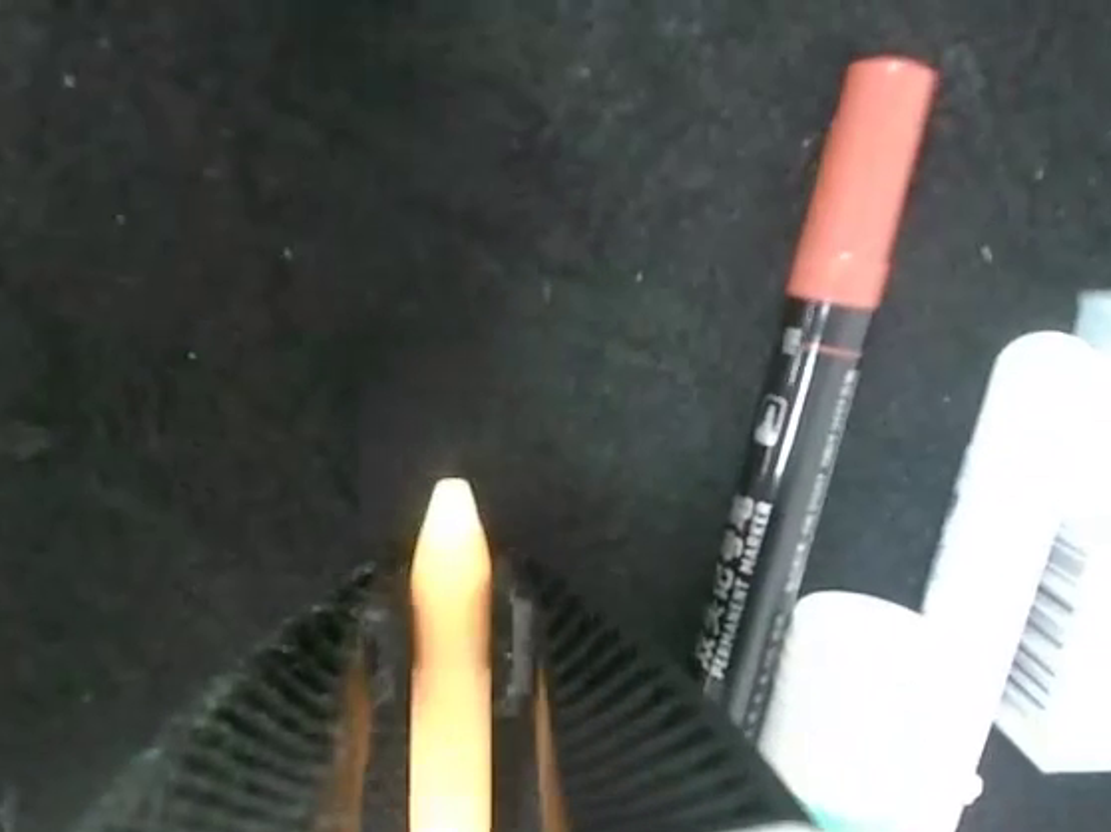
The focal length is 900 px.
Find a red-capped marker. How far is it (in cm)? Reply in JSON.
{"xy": [805, 416], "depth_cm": 11.1}
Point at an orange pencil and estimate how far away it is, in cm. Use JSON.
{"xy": [448, 677], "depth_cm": 12.4}
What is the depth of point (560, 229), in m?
0.109
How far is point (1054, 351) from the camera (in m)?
0.112
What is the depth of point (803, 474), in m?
0.113
